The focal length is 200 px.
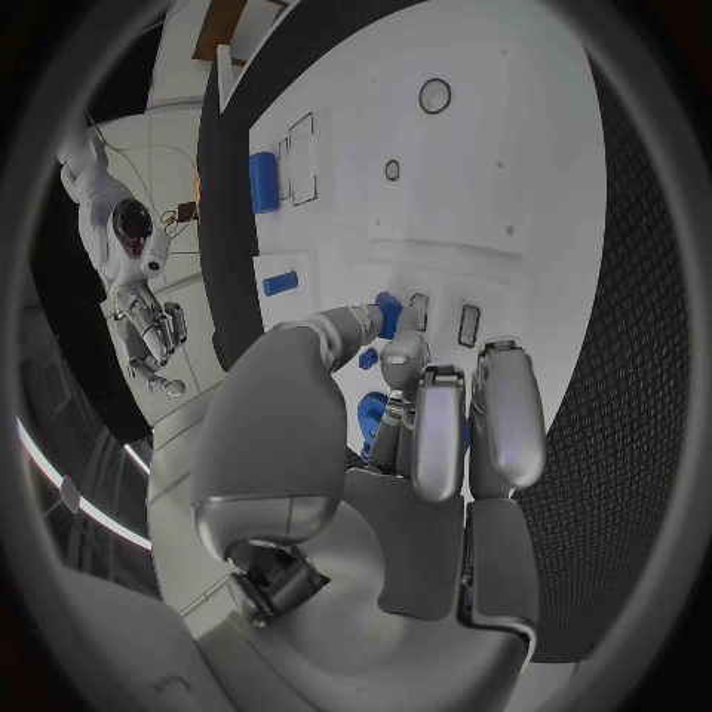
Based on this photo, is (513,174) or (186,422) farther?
(186,422)

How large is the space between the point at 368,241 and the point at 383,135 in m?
0.066

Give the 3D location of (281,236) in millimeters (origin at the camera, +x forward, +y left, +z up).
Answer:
(222, 99, 123)

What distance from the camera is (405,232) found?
0.398ft

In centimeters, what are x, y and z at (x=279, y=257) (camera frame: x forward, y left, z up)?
(21.9, 9.7, 9.9)

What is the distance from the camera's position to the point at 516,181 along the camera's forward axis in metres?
0.070

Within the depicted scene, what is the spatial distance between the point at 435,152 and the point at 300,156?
0.131m

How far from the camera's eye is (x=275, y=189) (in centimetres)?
19.0

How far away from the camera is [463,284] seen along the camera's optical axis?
4.34 inches

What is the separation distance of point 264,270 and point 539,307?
11.70 inches

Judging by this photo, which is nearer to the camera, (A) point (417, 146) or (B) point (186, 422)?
(A) point (417, 146)

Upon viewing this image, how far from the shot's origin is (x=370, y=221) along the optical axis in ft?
0.445

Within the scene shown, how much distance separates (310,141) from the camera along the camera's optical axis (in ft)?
0.465

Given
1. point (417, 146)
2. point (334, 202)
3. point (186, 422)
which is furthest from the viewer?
point (186, 422)

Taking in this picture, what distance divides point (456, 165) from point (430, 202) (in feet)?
0.079

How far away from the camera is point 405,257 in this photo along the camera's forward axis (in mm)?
133

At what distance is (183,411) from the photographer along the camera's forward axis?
1433 mm

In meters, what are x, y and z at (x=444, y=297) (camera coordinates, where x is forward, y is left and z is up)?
(0.121, -0.055, 0.032)

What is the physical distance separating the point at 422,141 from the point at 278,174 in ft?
0.584

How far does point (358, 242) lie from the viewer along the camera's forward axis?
0.509 feet

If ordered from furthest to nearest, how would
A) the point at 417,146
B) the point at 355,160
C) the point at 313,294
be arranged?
the point at 313,294 > the point at 355,160 > the point at 417,146

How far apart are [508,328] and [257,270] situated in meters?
0.307

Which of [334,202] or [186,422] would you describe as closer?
[334,202]
